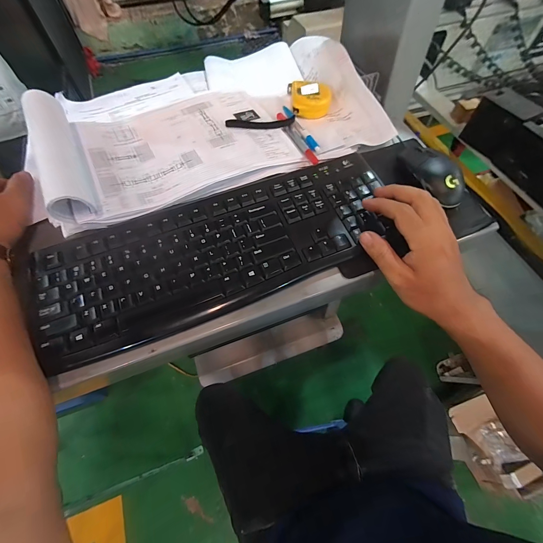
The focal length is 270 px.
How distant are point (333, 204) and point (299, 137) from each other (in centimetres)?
13.7

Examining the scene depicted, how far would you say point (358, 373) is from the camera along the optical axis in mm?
1378

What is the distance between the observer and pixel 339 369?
1389mm

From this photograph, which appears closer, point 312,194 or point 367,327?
point 312,194

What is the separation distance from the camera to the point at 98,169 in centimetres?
34.9

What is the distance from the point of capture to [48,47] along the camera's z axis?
162.3 cm

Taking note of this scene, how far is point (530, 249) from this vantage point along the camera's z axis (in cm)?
87.5

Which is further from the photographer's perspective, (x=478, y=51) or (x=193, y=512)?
(x=478, y=51)

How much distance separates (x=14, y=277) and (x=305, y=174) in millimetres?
362

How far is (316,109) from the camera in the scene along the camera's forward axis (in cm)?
44.4

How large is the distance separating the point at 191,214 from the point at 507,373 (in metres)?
0.402

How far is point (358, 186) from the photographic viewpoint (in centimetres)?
36.0

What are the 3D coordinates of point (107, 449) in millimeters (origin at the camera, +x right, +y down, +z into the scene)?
(-716, 778, 1201)

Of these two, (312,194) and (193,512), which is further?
(193,512)

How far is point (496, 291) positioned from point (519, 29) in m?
1.887

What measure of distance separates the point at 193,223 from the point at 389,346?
4.148 ft

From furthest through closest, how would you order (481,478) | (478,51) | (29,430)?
(478,51) > (481,478) > (29,430)

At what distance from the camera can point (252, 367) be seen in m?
1.173

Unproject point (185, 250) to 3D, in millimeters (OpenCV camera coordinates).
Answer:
(-100, -25, 320)

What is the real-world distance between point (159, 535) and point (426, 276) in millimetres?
1346

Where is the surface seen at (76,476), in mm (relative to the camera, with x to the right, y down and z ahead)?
(-776, 817, 1093)

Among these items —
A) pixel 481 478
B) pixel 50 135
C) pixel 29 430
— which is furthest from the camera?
pixel 481 478

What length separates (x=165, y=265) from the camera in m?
0.309
